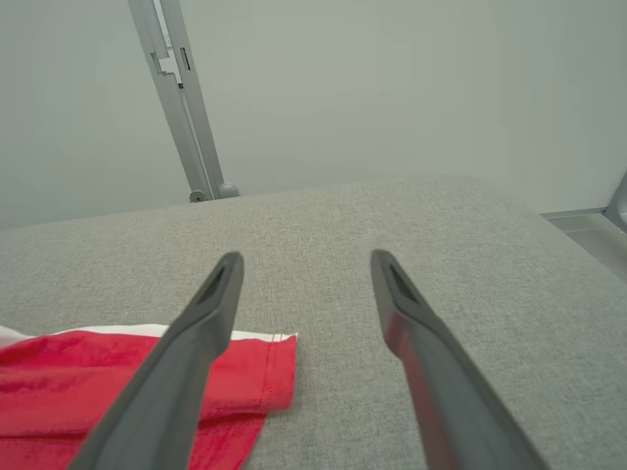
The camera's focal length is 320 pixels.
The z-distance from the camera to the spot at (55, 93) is fifty-three centimetres.
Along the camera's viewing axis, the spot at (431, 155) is sixty-nine centimetres out.
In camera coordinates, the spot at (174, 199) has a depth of sixty-nine centimetres.
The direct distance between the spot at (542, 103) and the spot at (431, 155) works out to twenty-three centimetres.
